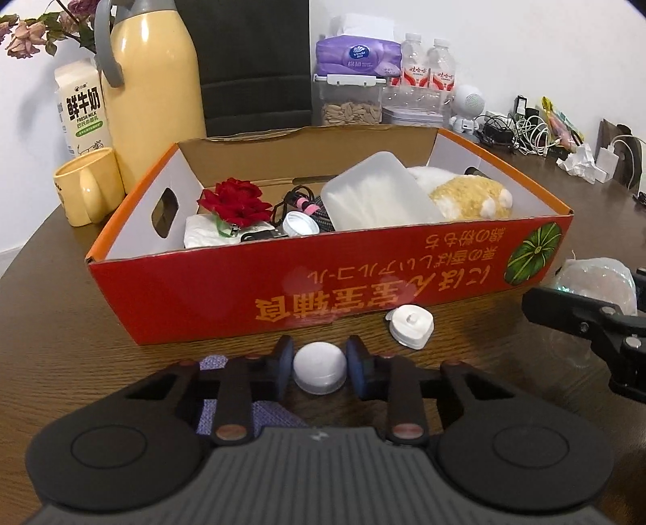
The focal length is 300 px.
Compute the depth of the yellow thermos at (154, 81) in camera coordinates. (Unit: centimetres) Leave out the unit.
26.7
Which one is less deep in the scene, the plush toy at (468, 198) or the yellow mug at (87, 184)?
plush toy
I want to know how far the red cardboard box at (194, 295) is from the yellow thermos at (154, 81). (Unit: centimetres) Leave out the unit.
29.8
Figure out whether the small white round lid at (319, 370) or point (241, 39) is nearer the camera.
small white round lid at (319, 370)
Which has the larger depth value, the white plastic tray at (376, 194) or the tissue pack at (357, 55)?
tissue pack
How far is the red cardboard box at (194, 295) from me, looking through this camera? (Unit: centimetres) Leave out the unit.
14.8
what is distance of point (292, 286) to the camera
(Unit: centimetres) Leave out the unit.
15.7
